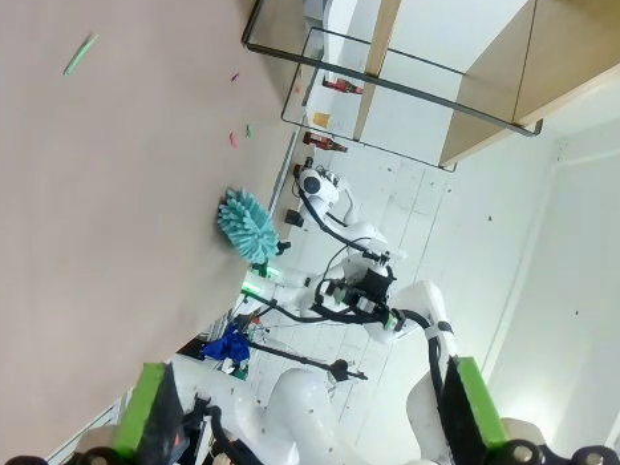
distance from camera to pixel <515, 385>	101 in
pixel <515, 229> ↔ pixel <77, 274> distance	119 in
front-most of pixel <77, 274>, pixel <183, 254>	pixel <77, 274>
